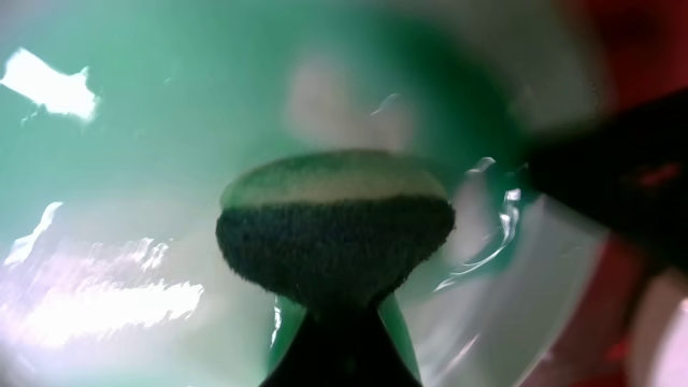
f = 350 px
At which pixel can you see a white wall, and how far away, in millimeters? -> white wall not visible
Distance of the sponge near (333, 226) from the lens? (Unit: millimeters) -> 82 mm
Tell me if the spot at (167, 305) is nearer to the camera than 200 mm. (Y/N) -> Y
